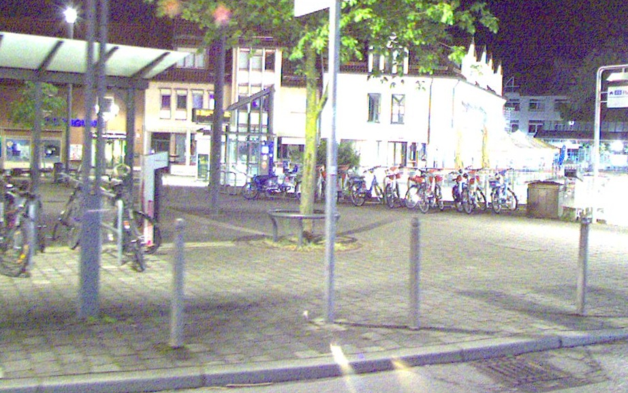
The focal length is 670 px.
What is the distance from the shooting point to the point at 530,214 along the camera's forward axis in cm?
1624

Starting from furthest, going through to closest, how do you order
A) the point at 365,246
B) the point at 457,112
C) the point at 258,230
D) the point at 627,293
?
the point at 457,112, the point at 258,230, the point at 365,246, the point at 627,293

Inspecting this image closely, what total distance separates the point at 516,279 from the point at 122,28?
46.1 m

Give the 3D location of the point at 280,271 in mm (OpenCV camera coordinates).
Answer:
(-391, 824, 7762)

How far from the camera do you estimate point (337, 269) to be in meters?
7.99

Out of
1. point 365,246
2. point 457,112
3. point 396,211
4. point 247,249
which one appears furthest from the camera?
point 457,112

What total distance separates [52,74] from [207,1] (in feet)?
7.79

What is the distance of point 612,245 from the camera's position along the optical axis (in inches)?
451

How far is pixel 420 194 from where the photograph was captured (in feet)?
58.0

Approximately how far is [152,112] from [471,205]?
106 ft

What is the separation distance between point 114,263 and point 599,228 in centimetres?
1000

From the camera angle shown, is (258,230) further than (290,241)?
Yes

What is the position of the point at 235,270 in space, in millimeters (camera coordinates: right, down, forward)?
(-916, 815, 7736)

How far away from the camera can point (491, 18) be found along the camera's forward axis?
9812 mm

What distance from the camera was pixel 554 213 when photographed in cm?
1649

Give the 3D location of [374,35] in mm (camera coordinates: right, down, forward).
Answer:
(944, -2442, 10538)

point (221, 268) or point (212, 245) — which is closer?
point (221, 268)

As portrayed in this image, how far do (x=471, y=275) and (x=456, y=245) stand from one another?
266 cm

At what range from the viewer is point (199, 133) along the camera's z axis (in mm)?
36603

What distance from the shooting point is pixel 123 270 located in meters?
7.49

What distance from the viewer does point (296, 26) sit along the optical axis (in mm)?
10272

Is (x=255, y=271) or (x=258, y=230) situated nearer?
(x=255, y=271)

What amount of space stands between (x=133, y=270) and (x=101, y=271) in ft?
1.12
